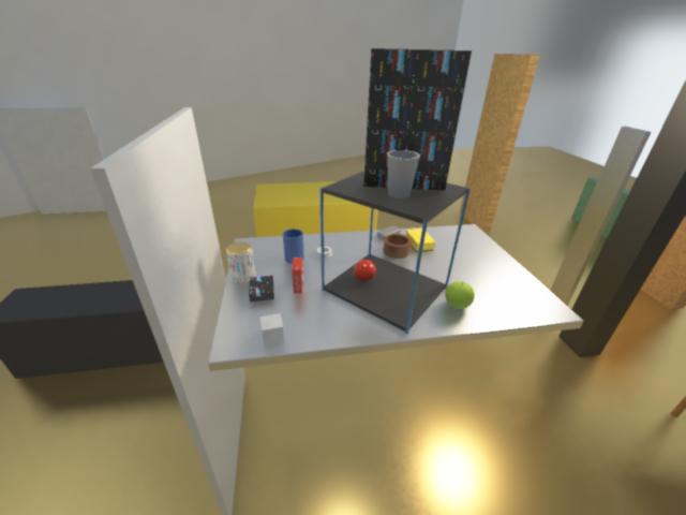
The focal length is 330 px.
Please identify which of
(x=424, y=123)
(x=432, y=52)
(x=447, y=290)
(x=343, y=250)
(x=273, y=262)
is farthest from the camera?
(x=343, y=250)

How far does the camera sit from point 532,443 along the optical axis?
142.3 centimetres

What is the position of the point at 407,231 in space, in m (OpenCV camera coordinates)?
(0.248, -0.100, 1.277)

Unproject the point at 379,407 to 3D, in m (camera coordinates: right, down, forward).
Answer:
(0.172, 0.695, 1.554)

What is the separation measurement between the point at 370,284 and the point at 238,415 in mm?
898

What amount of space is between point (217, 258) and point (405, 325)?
0.75m

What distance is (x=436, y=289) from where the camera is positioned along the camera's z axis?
1.01 meters

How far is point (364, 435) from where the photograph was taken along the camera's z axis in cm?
144.0

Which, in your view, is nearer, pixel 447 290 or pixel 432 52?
pixel 432 52

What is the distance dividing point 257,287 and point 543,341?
174.7cm

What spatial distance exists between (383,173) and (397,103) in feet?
0.53

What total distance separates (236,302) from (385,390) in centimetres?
99.3

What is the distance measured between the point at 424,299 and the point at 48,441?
1.65 metres

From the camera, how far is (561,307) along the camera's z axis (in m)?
0.97

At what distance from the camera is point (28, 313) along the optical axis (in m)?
1.52

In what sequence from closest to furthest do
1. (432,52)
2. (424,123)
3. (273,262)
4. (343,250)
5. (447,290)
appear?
(432,52)
(424,123)
(447,290)
(273,262)
(343,250)

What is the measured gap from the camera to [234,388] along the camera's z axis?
1.38m

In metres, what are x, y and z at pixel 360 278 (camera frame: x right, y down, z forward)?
(0.054, 0.063, 1.014)

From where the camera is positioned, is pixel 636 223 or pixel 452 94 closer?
pixel 452 94

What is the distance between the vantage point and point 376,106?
2.484ft

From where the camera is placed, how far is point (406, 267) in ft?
3.70

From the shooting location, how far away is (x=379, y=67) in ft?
2.35

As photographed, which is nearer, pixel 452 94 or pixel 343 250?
pixel 452 94
